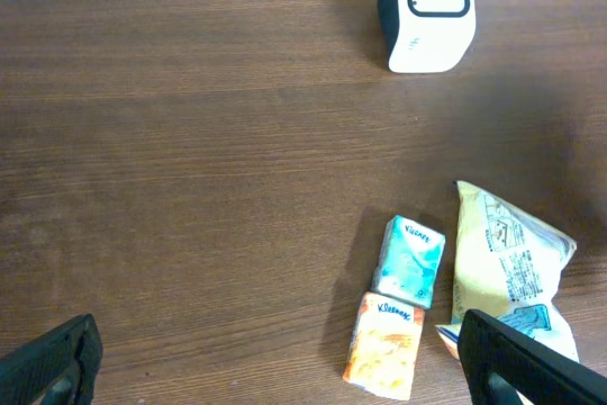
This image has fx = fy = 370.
> Determine if the packet at (x=389, y=321) is positioned left of the end effector. (yes/no)
No
> Along the gripper's forward direction, how far do the fingertips have left to the packet at (x=389, y=321)?
6.5 inches
